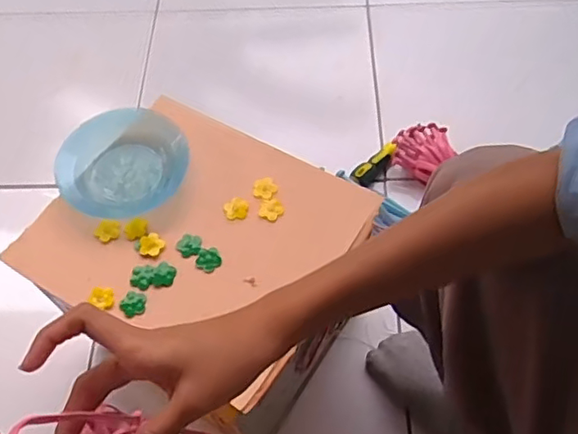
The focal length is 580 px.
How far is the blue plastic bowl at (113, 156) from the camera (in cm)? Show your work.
Endpoints: (54, 163), (189, 163)
Physical span ≈ 13.4 cm
Apparent span = 189 − 54 = 135 px
Depth = focal length × physical span / apparent span = 580 × 13.4 / 135 = 57.6 cm
